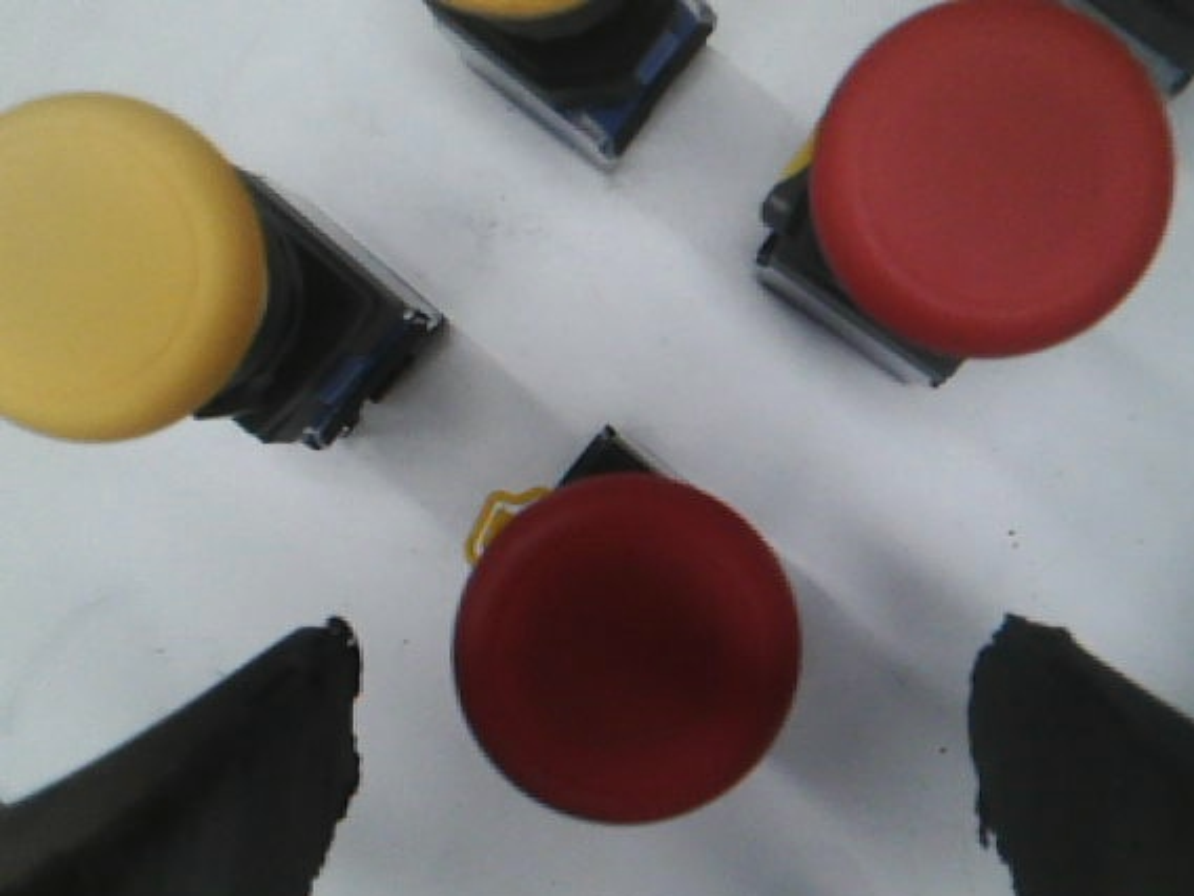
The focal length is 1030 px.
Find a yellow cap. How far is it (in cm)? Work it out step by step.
Position in the image: (133, 253)
Edges: (133, 99), (133, 436)
Span in the image = 436 - 99 = 337 px
Real span ≈ 3.6 cm
Distance = focal length * real span / span in the image = 1030 * 3.6 / 337 = 11.0 cm
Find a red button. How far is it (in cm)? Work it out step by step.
Position in the image: (993, 177)
Edges: (812, 178), (1171, 178)
Span in the image = 1171 - 812 = 359 px
Real span ≈ 3.7 cm
Distance = focal length * real span / span in the image = 1030 * 3.7 / 359 = 10.6 cm
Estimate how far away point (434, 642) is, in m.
0.189
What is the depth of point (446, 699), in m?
0.189
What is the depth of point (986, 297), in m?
0.109
